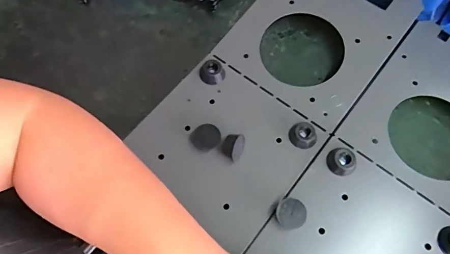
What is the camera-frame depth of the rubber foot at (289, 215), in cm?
30.0
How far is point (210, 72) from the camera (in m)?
0.352
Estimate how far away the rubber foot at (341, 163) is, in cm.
31.8
